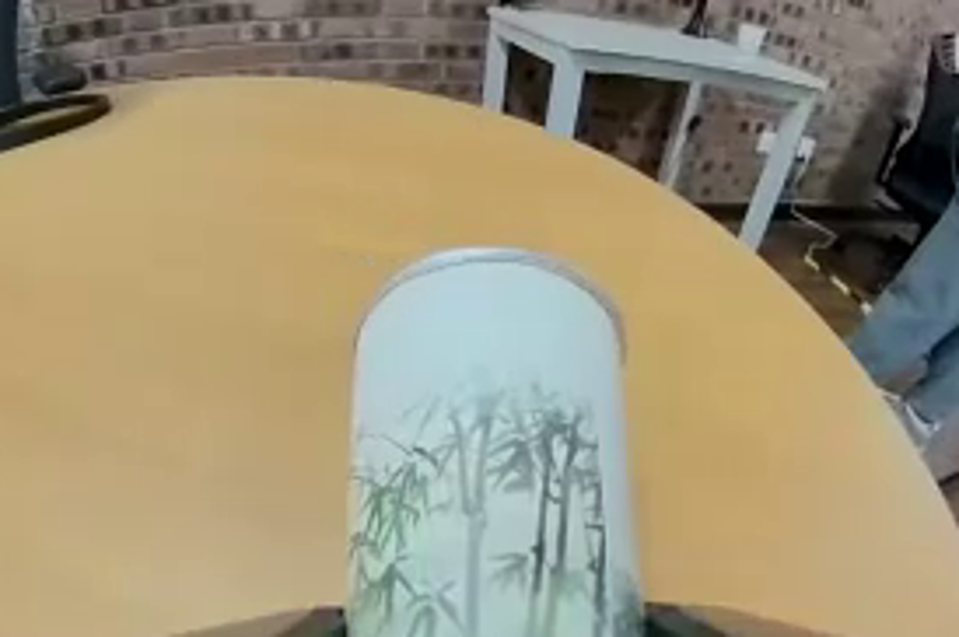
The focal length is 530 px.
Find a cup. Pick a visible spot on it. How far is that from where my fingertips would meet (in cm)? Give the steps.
Where the fingertips would meet: pixel (528, 606), depth ≈ 11.0 cm
Cup: pixel (488, 502), depth ≈ 8.0 cm
Forward = object depth - fingertip depth = 8.0 - 11.0 = -3.0 cm
Right of the fingertips ≈ -0.9 cm
Down from the fingertips ≈ -3.2 cm
Total distance = √(forward² + right² + down²) = √((-3.0)² + (-0.9)² + (-3.2)²) = 4.5 cm
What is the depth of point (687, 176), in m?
2.02
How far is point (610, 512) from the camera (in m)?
0.09
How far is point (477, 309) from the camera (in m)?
0.10
